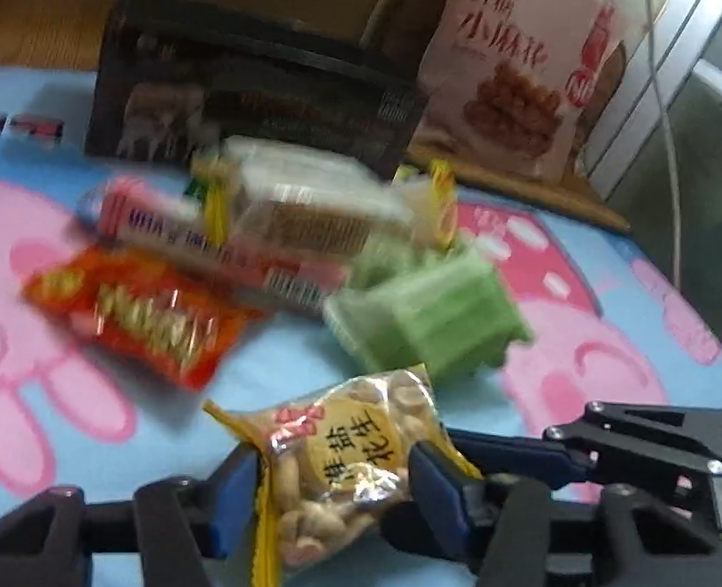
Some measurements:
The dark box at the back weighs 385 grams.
(1) Which is closer to the camera if you compare pixel column 184, row 531 and pixel column 424, row 328?
Solution: Pixel column 184, row 531
(2) What distance separates pixel column 259, row 121 from the camera?
Solution: About 29.3 cm
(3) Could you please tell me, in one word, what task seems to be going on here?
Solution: Grasping
(4) Estimate the camera's range to the peanut packet near column 343, row 477.
Solution: About 14.2 cm
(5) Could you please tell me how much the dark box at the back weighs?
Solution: 385 grams
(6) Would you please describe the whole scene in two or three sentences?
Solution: A dark gripper is at a small clear and yellow packet of peanuts, above a light blue surface printed with pink cartoon characters. Behind it lie several other packaged items, including a red wrapper, a pink pack and a green package. A dark box and a pink and white bag with Chinese writing stand at the back.
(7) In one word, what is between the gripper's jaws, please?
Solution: Peanuts
(8) how far away is pixel column 144, row 400 from the camera in this shot
Solution: About 17.1 cm
